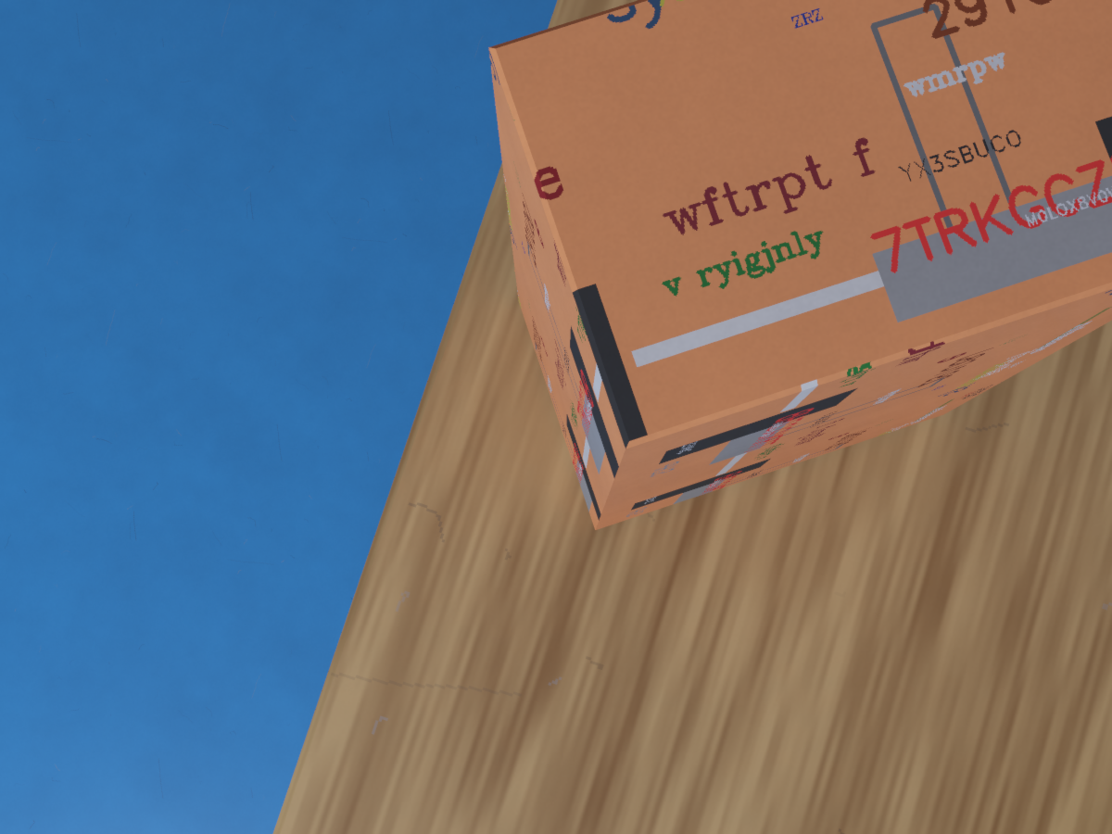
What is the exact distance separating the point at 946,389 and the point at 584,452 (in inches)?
2.90

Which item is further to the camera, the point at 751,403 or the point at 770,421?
the point at 770,421

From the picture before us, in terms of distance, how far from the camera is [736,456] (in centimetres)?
28.2

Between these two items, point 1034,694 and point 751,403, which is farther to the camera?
point 1034,694

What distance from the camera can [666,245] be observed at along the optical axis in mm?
207

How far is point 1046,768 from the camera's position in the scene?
359 mm

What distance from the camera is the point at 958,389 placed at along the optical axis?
302mm

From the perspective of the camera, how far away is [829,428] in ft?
0.953

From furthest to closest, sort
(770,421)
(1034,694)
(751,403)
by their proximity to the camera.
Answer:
(1034,694) → (770,421) → (751,403)

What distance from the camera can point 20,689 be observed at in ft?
3.735

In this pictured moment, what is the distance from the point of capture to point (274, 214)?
1193mm

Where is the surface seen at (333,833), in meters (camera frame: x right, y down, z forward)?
(-0.054, 0.101, 0.357)

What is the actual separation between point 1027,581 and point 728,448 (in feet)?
0.469

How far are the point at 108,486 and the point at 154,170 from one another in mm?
260

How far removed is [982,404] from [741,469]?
0.276ft

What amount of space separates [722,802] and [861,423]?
4.25 inches

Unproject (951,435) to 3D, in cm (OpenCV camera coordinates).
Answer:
(9.9, 0.5, 37.0)

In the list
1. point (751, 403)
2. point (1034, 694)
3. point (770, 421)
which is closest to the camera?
point (751, 403)

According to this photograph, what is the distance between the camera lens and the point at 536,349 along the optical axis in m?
0.366

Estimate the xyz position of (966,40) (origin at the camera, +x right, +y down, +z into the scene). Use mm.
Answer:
(59, -54, 211)

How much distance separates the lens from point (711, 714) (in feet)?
1.183

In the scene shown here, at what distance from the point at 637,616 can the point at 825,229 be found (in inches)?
6.90
